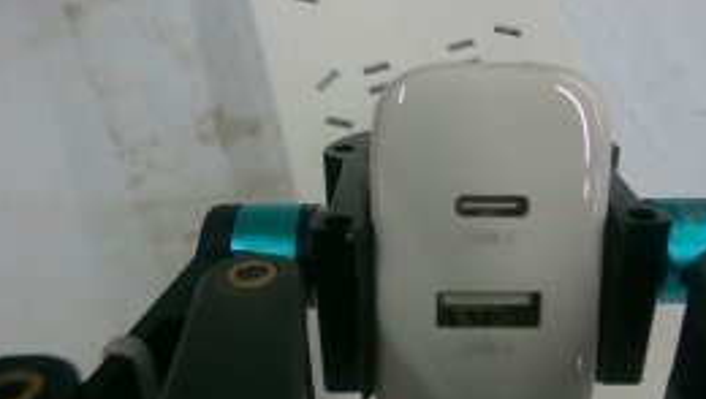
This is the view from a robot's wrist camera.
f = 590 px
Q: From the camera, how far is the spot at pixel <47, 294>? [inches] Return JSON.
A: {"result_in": 7.6}
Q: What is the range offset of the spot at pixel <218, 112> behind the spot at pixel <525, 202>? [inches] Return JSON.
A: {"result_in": 4.6}
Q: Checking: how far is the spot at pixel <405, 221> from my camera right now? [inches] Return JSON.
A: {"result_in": 3.5}
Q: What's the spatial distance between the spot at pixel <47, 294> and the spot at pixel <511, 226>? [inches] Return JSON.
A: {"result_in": 6.4}
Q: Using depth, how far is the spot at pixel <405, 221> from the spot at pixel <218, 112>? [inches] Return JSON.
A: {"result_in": 5.1}
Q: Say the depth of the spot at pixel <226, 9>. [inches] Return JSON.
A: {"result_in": 8.5}
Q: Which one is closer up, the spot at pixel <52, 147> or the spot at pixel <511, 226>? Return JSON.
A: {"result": "spot at pixel <511, 226>"}
